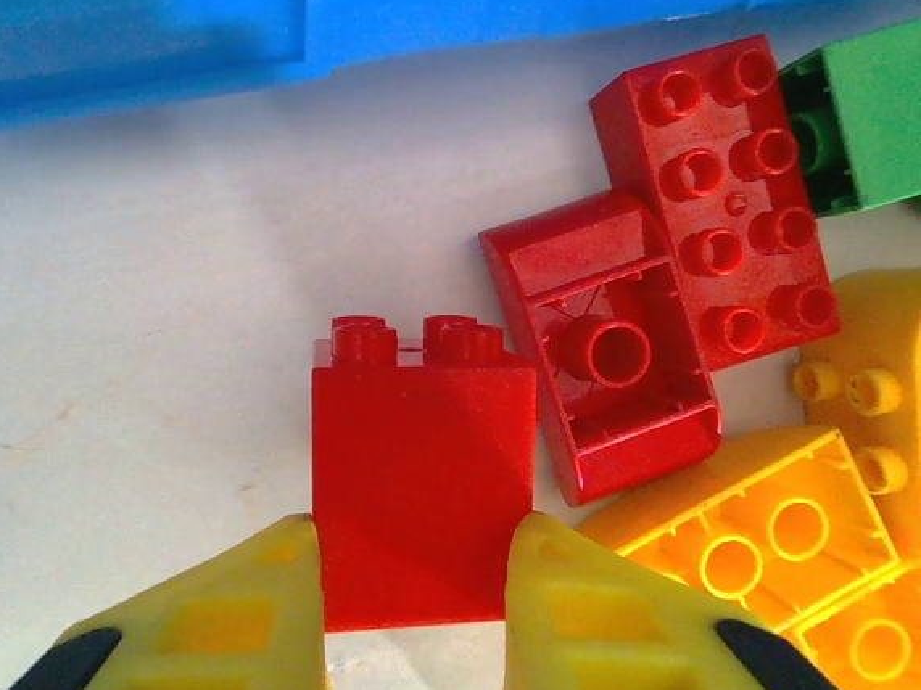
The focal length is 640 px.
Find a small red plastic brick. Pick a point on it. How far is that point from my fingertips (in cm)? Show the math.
Where the fingertips would meet: at (417, 557), depth ≈ 9.4 cm
Small red plastic brick: at (697, 139), depth ≈ 12.5 cm
Ahead = object depth − fingertip depth = 12.5 − 9.4 = 3.1 cm
Right of the fingertips ≈ 5.6 cm
Down from the fingertips ≈ -7.1 cm
Straight-line distance = √(ahead² + right² + down²) = √(3.1² + 5.6² + (-7.1)²) = 9.6 cm
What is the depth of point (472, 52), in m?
0.141
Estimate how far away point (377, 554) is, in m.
0.086
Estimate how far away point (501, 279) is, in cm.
13.1
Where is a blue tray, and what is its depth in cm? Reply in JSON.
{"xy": [16, 29], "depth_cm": 8.5}
